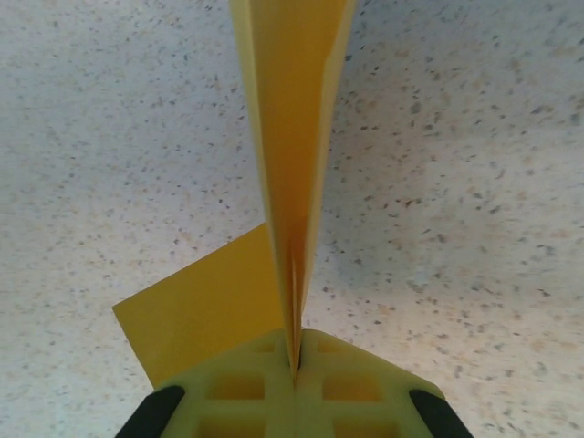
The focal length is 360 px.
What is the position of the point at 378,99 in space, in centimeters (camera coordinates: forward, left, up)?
(15.3, -3.7, 5.1)

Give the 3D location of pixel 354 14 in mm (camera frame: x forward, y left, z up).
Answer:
(158, -28, 92)

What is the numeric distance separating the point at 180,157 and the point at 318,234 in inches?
3.64

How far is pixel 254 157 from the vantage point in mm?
178

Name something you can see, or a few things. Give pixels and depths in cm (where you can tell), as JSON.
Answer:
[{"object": "speckled desk", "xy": [456, 182], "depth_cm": 13.9}, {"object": "folded orange-yellow paper", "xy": [290, 137]}]

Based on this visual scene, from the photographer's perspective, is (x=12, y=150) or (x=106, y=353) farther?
(x=12, y=150)

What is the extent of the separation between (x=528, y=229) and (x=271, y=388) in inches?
4.50

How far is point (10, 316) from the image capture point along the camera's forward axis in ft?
0.86

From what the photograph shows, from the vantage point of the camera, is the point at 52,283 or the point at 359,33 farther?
the point at 52,283

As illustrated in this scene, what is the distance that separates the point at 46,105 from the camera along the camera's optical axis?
25.1 centimetres

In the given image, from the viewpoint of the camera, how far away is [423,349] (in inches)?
5.62

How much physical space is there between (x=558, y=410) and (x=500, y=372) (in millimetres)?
20

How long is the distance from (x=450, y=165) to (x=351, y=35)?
7.3cm

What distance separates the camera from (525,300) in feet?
0.42

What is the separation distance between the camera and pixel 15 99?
268mm

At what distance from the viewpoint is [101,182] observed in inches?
8.84

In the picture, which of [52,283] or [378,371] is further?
[52,283]

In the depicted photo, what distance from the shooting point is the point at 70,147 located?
23.9cm
